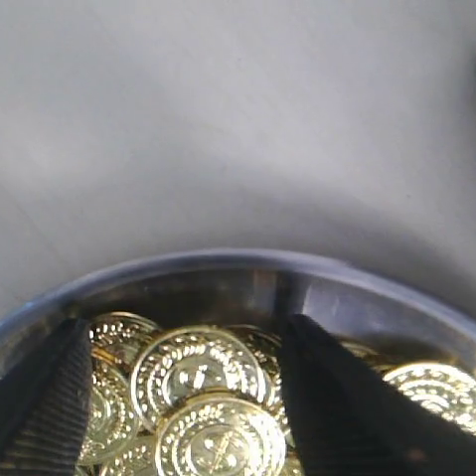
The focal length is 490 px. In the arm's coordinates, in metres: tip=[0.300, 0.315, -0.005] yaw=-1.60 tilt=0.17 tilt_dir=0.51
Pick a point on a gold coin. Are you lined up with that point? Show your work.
Gold coin: at (193, 370)
Going straight down, the gripper lands at: (187, 355)
Offset right in the image ~ 0.001 m
Offset up in the image ~ -0.004 m
Image right, in the arm's axes = (cos(yaw), sin(yaw)) = (cos(-1.60), sin(-1.60)) = (-0.029, -1.000)
Image up, in the arm's axes = (-sin(yaw), cos(yaw)) = (1.000, -0.029)
Move = offset right * image right + offset up * image up = 0.001 * (-0.029, -1.000) + (-0.004) * (1.000, -0.029) = (-0.004, -0.001) m
Goal = tip + move = (0.300, 0.315) + (-0.004, -0.001) = (0.296, 0.314) m
Distance to move = sqrt((-0.004)**2 + (-0.001)**2) = 0.004 m
Lined up (within 0.02 m)? 0.004 < 0.02, so yes
